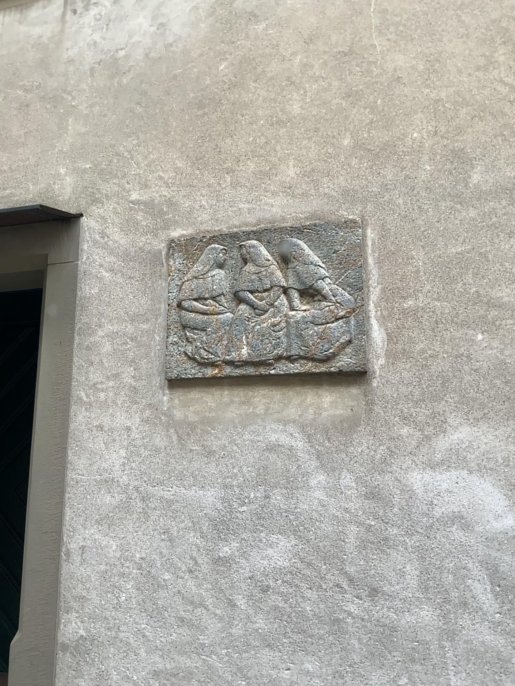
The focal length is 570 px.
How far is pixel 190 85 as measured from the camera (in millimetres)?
2494

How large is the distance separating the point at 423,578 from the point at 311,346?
0.86m

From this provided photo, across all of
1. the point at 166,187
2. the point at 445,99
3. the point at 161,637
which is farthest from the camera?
the point at 166,187

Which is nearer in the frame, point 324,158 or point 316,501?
point 316,501

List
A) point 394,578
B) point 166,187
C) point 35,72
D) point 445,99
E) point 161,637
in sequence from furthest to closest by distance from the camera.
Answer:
point 35,72 > point 166,187 > point 445,99 > point 161,637 > point 394,578

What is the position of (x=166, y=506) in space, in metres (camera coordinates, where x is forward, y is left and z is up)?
(2.13, 0.34, -0.64)

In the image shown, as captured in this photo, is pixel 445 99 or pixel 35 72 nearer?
pixel 445 99

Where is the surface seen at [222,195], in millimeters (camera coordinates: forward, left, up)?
(2344, 138, 575)

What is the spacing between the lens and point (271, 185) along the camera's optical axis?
2297 mm

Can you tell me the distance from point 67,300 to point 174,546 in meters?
1.09

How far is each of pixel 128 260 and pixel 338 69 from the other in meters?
1.16

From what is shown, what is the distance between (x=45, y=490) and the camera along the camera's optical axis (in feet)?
7.47

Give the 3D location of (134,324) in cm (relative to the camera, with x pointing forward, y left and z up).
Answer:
(232, 50, 5)

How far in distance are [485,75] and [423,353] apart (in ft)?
3.58

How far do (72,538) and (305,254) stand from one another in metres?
1.41

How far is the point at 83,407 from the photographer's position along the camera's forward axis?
7.54 feet

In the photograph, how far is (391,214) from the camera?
214 centimetres

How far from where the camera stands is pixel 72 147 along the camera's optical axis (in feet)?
8.50

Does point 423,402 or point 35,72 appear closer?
point 423,402

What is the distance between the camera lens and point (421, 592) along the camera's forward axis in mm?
1854

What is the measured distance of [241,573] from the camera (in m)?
2.01

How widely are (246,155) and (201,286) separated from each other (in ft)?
1.93

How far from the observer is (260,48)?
8.02 ft
